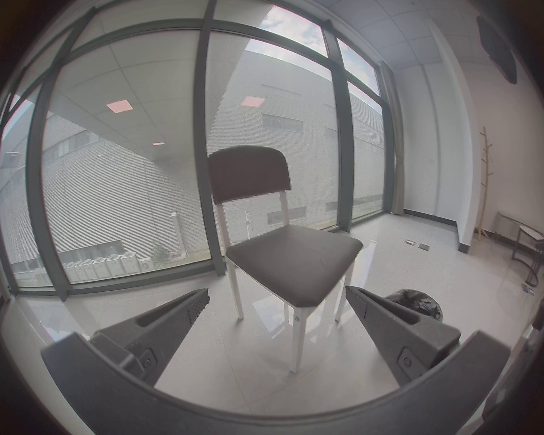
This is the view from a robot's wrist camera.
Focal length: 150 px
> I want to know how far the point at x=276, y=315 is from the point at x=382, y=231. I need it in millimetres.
1692 millimeters
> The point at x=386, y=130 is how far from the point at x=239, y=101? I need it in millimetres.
2600 millimeters
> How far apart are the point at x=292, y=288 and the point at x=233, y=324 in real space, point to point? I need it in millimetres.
543 millimeters
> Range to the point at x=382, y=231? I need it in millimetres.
1583 millimeters
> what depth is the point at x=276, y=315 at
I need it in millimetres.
682 millimeters
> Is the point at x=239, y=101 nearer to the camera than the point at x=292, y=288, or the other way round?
the point at x=292, y=288
